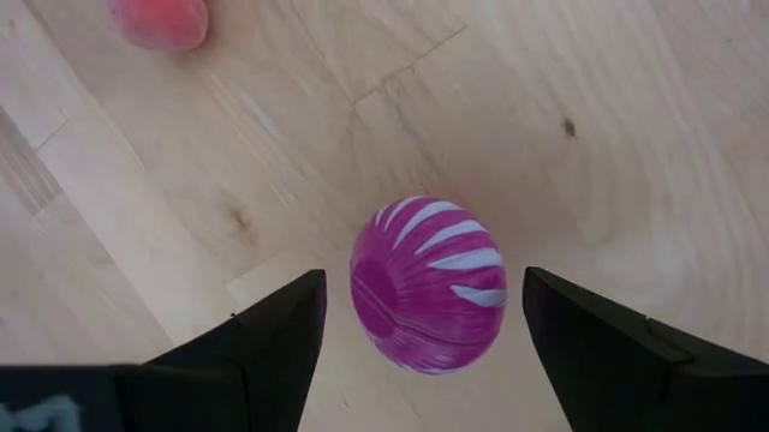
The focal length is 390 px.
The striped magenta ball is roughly 4.5 centimetres across.
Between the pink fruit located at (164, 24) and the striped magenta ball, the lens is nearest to the striped magenta ball.
